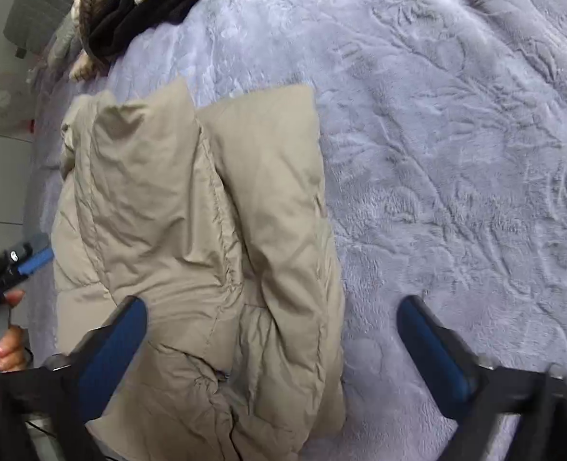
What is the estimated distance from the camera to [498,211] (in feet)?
0.506

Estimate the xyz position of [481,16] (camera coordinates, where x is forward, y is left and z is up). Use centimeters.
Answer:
(15.3, -16.6, 17.2)

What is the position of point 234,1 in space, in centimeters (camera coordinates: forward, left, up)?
(29.2, 6.1, 29.2)

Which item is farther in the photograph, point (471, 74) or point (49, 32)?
point (49, 32)

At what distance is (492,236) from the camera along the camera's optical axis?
15.6cm

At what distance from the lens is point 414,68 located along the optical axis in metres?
0.189

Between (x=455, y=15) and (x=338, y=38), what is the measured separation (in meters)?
0.110

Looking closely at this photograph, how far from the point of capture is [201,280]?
0.207 metres

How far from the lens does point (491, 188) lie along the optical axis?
158 mm

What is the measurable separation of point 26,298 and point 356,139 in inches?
51.25

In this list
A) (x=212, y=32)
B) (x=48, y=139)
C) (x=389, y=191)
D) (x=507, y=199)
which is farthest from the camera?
(x=48, y=139)

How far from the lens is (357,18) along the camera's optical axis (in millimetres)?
213

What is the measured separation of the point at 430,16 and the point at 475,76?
0.231ft

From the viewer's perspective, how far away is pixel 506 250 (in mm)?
149

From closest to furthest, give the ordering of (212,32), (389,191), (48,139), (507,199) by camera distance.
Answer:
(507,199), (389,191), (212,32), (48,139)

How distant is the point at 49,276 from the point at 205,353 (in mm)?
642

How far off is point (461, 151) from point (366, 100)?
0.278 ft

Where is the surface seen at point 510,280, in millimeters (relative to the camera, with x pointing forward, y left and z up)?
(145, -143, -33)

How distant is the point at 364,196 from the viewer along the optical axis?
209mm

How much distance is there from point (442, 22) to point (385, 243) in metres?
0.190

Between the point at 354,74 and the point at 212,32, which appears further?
the point at 212,32

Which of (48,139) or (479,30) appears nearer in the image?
(479,30)

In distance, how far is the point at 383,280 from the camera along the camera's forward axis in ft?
0.641
